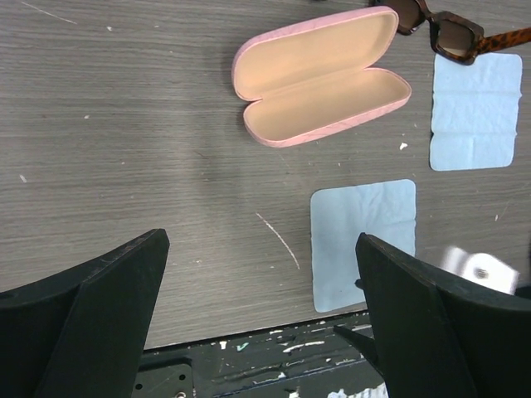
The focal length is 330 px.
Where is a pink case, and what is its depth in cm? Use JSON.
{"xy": [310, 83], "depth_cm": 31.0}
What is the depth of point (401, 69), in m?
0.346
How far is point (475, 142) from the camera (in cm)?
39.4
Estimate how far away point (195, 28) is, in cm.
27.7
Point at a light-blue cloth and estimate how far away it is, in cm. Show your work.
Pixel: (476, 97)
Edge pixels: (473, 168), (478, 57)
Size in the image = sqrt((478 - 473)**2 + (168 - 57)**2) = 111 px
Actual size ~ 13.1 cm
Depth = focal length * actual size / size in the image = 330 * 13.1 / 111 = 38.9 cm
